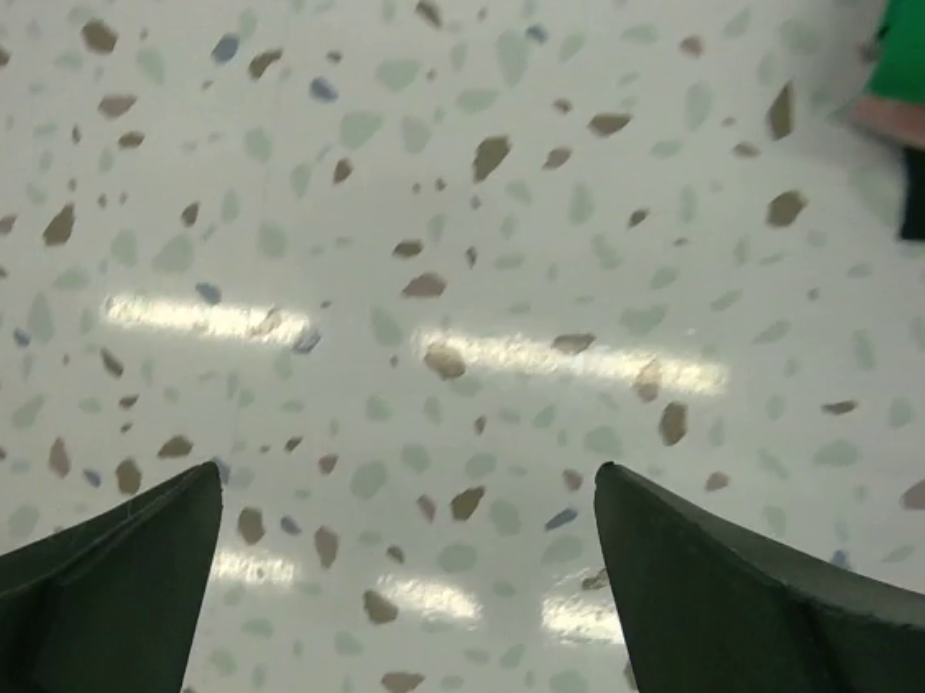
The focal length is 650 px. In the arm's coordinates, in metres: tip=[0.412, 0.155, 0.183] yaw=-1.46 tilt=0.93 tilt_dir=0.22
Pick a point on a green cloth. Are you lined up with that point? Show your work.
Green cloth: at (897, 78)
Where the gripper would land if lowered straight down: (458, 458)
Gap right in the picture ≈ 0.168 m
Gap up in the picture ≈ 0.145 m
Picture right, in the arm's axes = (cos(yaw), sin(yaw)) = (cos(-1.46), sin(-1.46)) = (0.111, -0.994)
Picture up, in the arm's axes = (-sin(yaw), cos(yaw)) = (0.994, 0.111)
Move = gap right * picture right + gap up * picture up = 0.168 * (0.111, -0.994) + 0.145 * (0.994, 0.111) = (0.163, -0.151) m
New position = tip + move = (0.412, 0.155) + (0.163, -0.151) = (0.575, 0.004) m
Distance to move = sqrt(0.163^2 + (-0.151)^2) = 0.222 m
Lined up (within 0.02 m)? 0.222 >= 0.02, so no
